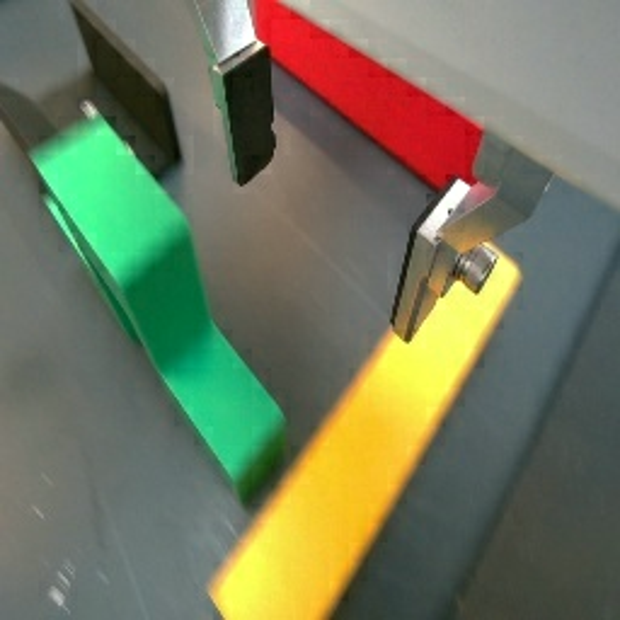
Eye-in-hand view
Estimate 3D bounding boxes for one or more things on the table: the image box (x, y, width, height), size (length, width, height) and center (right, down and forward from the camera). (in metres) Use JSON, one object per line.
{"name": "green block", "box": [31, 119, 252, 380], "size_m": [0.250, 0.039, 0.100], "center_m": [-0.107, -0.035, 0.198]}

